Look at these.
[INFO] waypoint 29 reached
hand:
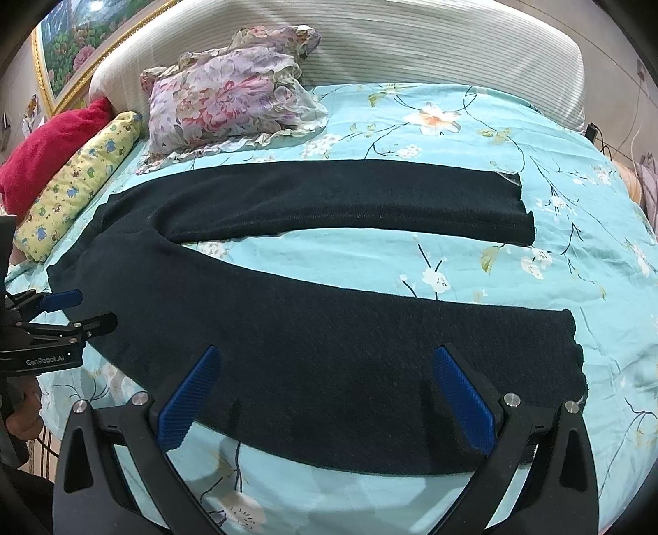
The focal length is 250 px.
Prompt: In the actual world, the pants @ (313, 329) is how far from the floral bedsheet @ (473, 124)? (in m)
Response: Approximately 0.419 m.

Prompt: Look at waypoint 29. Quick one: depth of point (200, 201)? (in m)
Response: It's 0.305 m away.

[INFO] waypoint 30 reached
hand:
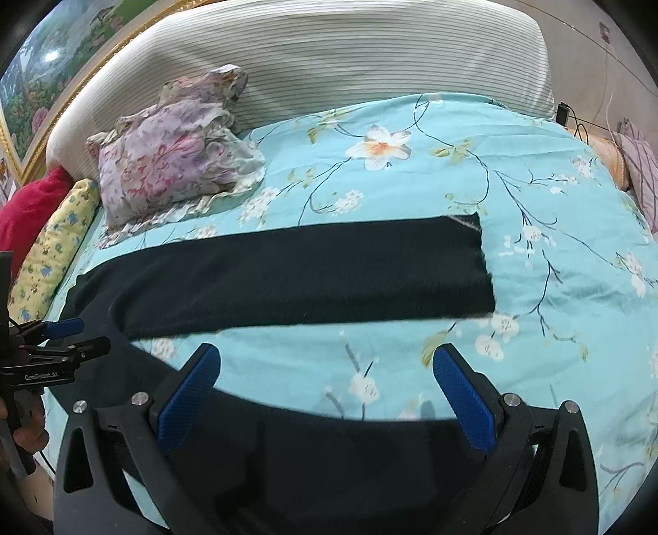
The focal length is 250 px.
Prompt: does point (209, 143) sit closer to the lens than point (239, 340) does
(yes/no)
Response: no

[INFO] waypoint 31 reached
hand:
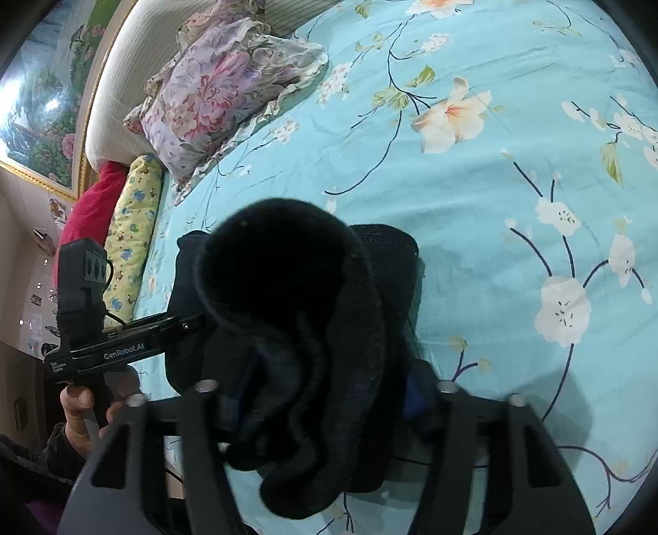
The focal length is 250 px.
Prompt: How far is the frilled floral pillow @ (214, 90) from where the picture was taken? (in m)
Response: Around 0.305 m.

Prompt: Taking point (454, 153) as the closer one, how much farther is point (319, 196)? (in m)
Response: Estimated 0.079 m.

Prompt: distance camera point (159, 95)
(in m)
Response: Approximately 0.333 m.

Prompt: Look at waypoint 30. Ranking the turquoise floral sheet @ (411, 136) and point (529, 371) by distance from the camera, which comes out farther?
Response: The more distant is the turquoise floral sheet @ (411, 136).

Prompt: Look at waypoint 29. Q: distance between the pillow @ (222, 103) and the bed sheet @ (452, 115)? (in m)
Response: Estimated: 0.417 m.

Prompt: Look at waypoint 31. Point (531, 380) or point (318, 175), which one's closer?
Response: That would be point (531, 380).

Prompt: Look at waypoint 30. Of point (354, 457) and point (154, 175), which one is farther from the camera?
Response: My answer is point (154, 175).

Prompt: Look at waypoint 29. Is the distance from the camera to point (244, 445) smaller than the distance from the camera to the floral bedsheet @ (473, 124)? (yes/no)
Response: yes

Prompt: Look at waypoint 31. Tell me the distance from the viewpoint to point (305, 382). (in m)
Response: Its depth is about 0.090 m.

